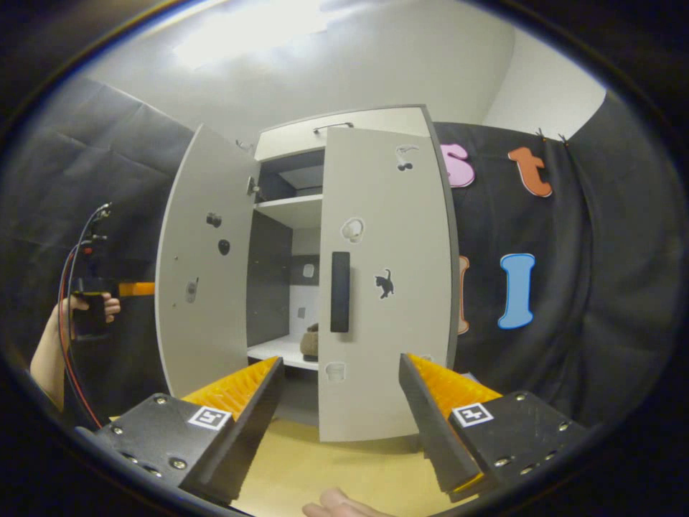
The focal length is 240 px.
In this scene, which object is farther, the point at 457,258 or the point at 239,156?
the point at 239,156

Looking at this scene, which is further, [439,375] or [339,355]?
[339,355]

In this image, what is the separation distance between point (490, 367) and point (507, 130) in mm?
1189

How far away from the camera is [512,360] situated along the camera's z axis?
0.651 meters

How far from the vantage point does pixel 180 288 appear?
34.3 cm

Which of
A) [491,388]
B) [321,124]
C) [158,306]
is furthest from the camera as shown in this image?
[491,388]

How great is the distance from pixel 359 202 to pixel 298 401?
0.675 meters

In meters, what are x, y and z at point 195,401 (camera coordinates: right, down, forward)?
(-0.071, 0.077, 0.072)

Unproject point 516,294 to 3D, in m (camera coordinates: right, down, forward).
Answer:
(0.645, 0.149, 0.677)

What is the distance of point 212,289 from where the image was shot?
0.431m

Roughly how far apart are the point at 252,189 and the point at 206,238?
234 millimetres

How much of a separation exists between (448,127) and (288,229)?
86.2 cm

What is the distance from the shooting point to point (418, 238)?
16.38 inches

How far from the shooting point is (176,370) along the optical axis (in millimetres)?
291

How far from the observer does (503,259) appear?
2.302 feet

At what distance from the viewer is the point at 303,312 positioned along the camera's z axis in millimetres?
808

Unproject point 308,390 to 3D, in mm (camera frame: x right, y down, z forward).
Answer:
(-118, 501, 648)

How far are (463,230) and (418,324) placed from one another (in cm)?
53.5

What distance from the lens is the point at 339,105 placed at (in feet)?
5.278

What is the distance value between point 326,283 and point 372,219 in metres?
0.153

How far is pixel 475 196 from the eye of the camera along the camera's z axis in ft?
2.450

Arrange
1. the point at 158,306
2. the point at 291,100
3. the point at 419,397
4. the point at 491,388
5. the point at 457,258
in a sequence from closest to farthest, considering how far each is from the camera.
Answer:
the point at 419,397 < the point at 158,306 < the point at 457,258 < the point at 491,388 < the point at 291,100

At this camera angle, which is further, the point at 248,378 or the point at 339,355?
the point at 339,355
